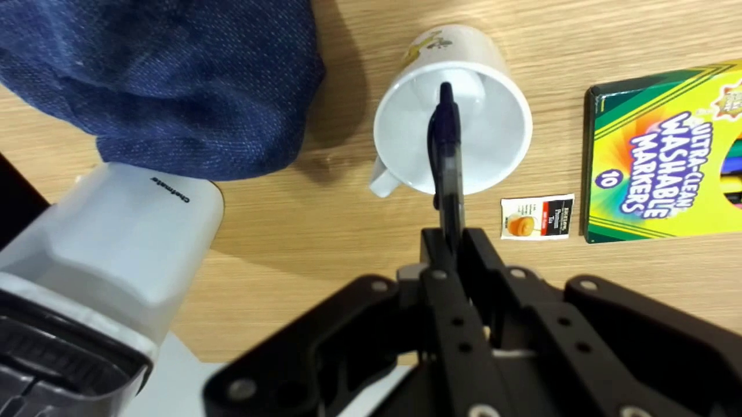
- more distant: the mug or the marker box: The marker box
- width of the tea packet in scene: 6 cm
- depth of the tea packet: 41 cm
